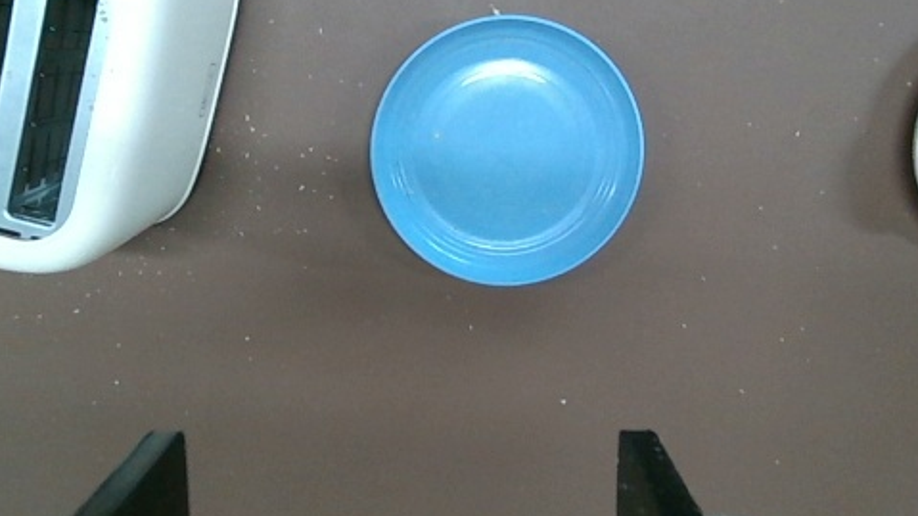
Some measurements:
Relative to my fingers, the blue plate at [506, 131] is on my right.
To be in line with the toaster, the fingertips should slide 0.199 metres left.
The gripper's remaining advance to be level with the toaster is 0.234 metres.
The forward offset of the blue plate from the gripper's fingertips along the gripper's axis is 0.394 metres.
